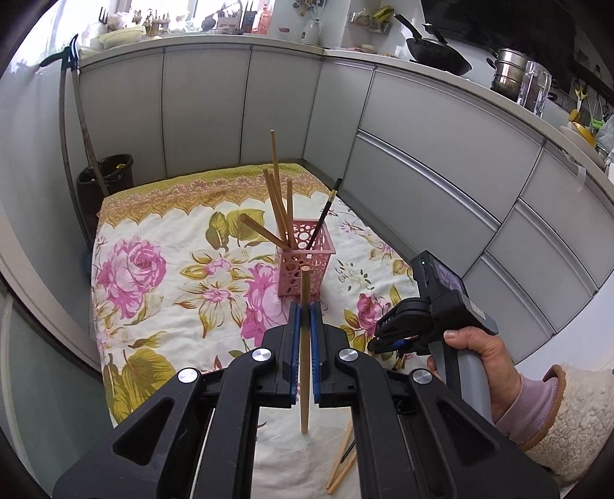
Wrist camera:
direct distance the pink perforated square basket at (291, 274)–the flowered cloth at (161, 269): 22.6 centimetres.
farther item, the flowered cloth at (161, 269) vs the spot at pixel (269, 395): The flowered cloth at (161, 269).
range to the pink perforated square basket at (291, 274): 33.7 centimetres.
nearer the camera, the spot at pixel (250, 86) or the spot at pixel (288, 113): The spot at pixel (250, 86).
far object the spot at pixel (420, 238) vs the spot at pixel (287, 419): The spot at pixel (420, 238).
